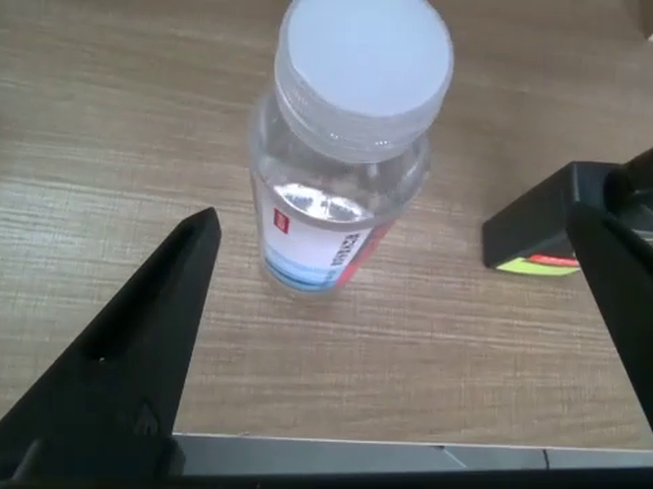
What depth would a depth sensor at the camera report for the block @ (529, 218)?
Around 24.8 centimetres
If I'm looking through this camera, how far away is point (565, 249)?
Around 23.7 centimetres
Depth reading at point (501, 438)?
Around 27.3 centimetres
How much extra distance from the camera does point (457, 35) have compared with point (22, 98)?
Around 5.7 centimetres
